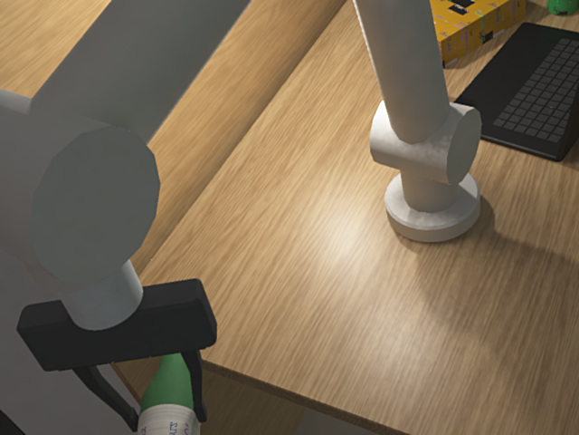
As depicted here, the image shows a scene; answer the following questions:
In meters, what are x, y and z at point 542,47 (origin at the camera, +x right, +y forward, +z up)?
(0.460, 1.306, 0.309)

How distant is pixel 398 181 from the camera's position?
111.7cm

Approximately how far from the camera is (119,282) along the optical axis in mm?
550

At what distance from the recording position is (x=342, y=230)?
1119 millimetres

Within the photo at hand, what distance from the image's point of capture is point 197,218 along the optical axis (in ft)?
3.966

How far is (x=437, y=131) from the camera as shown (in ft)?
3.091

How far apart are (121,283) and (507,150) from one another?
79.2cm

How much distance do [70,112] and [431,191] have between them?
651 mm

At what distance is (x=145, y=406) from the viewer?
0.697m

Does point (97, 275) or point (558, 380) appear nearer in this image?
point (97, 275)

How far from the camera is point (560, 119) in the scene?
116.8 centimetres

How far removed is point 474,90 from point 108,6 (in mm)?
872

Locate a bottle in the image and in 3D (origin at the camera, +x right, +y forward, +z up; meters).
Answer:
[168, 401], at (-0.116, 0.690, -0.176)

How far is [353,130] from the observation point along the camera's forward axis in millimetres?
1280

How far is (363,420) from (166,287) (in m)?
0.411

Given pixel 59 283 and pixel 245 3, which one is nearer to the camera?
pixel 59 283

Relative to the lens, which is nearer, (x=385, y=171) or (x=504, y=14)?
(x=385, y=171)

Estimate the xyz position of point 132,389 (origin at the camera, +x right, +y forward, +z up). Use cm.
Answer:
(-27.1, 123.7, -29.6)
